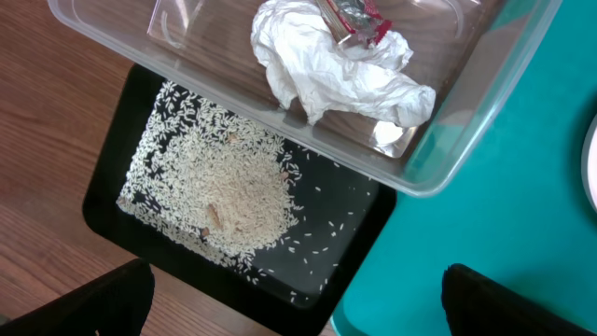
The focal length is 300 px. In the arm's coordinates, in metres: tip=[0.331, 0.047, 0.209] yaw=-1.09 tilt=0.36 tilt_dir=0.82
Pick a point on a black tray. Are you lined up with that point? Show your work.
Black tray: at (299, 317)
Going straight down, the gripper lands at: (325, 177)
Gap right in the picture ≈ -0.023 m
Gap up in the picture ≈ -0.152 m
Picture right, in the arm's axes = (cos(yaw), sin(yaw)) = (cos(-1.09), sin(-1.09)) = (0.462, -0.887)
Picture up, in the arm's axes = (-sin(yaw), cos(yaw)) = (0.887, 0.462)
Move = gap right · picture right + gap up · picture up = -0.023 · (0.462, -0.887) + (-0.152) · (0.887, 0.462) = (-0.145, -0.050) m
Target = tip + move = (0.331, 0.047) + (-0.145, -0.050) = (0.186, -0.003) m
Distance to move = √((-0.145)² + (-0.050)²) = 0.153 m
Lined up (within 0.02 m)? 0.153 ≥ 0.02, so no
